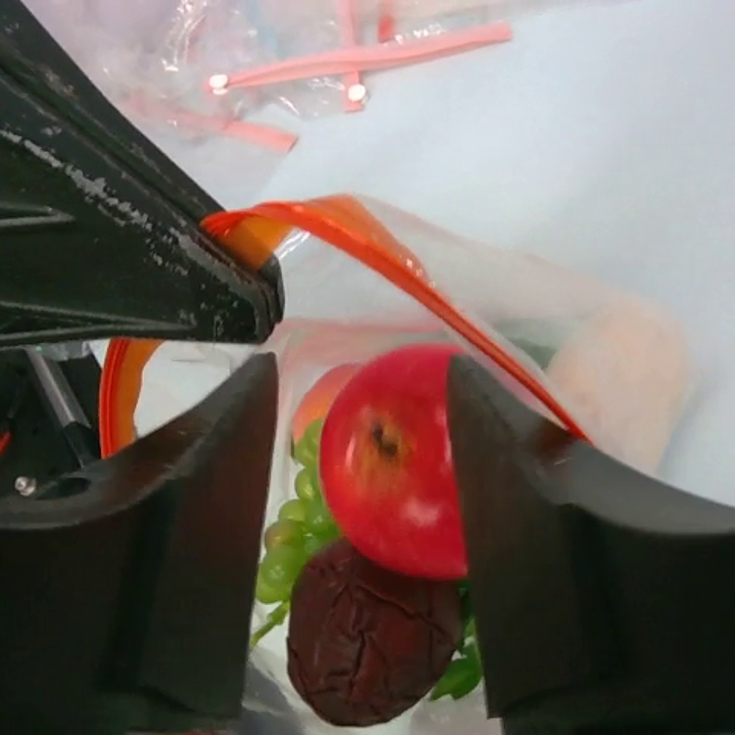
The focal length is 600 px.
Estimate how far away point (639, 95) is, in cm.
49.2
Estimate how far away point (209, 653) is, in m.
0.101
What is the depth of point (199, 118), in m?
0.619
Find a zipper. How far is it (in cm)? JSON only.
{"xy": [340, 62], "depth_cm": 58.6}
